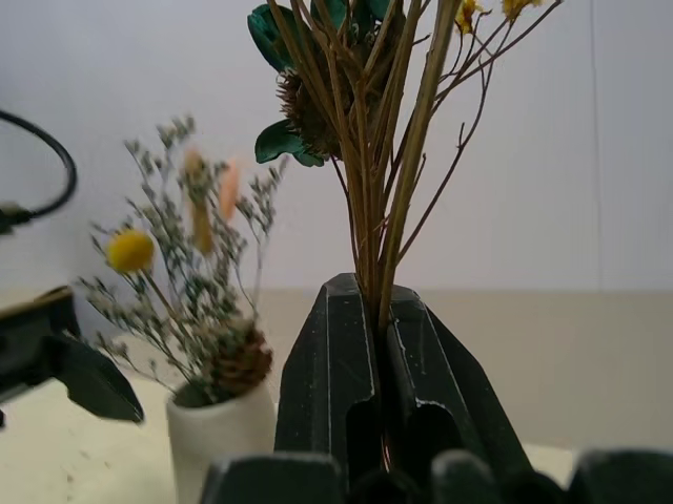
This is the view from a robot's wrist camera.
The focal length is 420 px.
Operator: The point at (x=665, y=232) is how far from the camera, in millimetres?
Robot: 528
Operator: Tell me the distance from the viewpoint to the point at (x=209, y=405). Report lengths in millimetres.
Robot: 250
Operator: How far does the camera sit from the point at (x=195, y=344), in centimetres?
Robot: 25.9
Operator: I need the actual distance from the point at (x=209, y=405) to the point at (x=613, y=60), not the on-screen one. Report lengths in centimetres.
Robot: 58.7
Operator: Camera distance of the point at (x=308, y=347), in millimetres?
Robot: 69
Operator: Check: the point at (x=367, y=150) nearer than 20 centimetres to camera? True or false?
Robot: true
